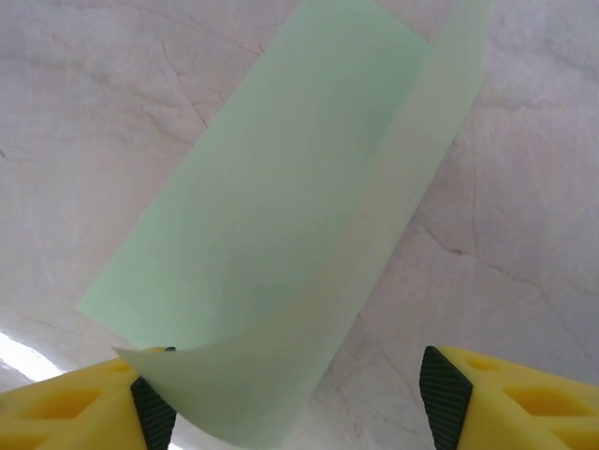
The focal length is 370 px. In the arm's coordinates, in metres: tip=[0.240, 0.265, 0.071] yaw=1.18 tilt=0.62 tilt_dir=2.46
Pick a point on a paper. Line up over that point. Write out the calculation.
Paper: pixel (253, 262)
Where the gripper would land: (271, 332)
Error right in the image ≈ -0.007 m
Error up in the image ≈ 0.028 m
Image right, in the arm's axes = (cos(yaw), sin(yaw)) = (cos(1.18), sin(1.18)) = (0.381, 0.925)
Image up, in the arm's axes = (-sin(yaw), cos(yaw)) = (-0.925, 0.381)
Move = error right × image right + error up × image up = -0.007 × (0.381, 0.925) + 0.028 × (-0.925, 0.381) = (-0.029, 0.004) m
New position = tip + move = (0.240, 0.265) + (-0.029, 0.004) = (0.211, 0.269) m
Distance to move = √((-0.029)² + 0.004²) = 0.029 m
Lined up before moving (within 0.02 m)? 0.029 ≥ 0.02, so no
